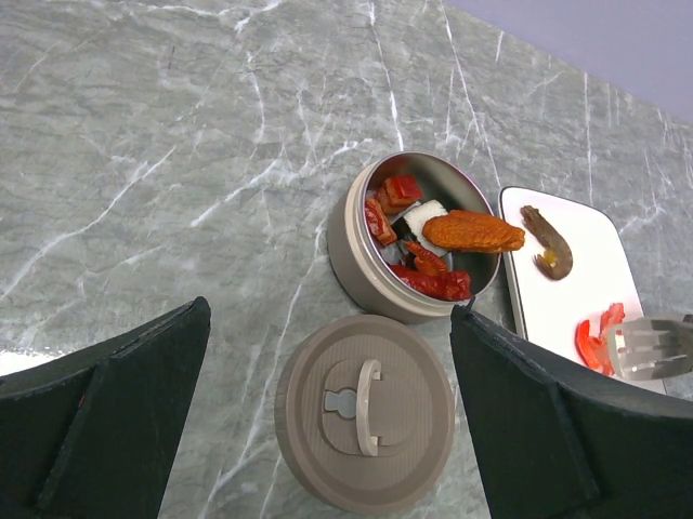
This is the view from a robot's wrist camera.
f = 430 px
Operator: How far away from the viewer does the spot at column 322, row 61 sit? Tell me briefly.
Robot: Roughly 36.4 cm from the viewpoint.
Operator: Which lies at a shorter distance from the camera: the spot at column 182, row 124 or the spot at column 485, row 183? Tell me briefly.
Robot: Closer: the spot at column 182, row 124
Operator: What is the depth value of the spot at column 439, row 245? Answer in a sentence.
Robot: I'd say 29.4 cm.
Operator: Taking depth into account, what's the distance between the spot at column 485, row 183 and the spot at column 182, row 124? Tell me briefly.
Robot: Somewhere around 27.0 cm.
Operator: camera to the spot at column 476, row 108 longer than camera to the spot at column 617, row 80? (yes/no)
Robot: No.
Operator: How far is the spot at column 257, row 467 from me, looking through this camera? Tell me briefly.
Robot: Close to 23.3 cm.
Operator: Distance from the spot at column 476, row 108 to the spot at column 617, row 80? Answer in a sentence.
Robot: It comes to 31.2 cm.
